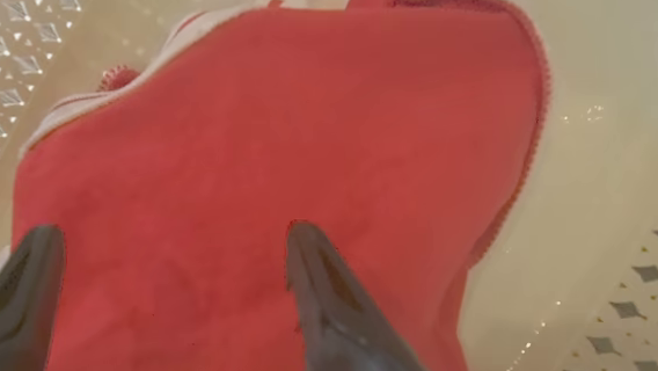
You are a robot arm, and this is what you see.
Query: ok so the point at (655, 334) and the point at (292, 67), which one is further away from the camera in this shot
Result: Checking the point at (655, 334) against the point at (292, 67), the farther from the camera turns out to be the point at (655, 334).
Query: what is distance of the point at (640, 186) to the camera
Result: The point at (640, 186) lies at roughly 0.198 m from the camera.
Query: How far into the scene is the point at (199, 102), counting from the camera?
Result: The photo places the point at (199, 102) at a depth of 0.135 m.
Query: Can you tell how far the point at (638, 180) is from the camera?
Result: In this image, the depth of the point at (638, 180) is roughly 0.198 m.
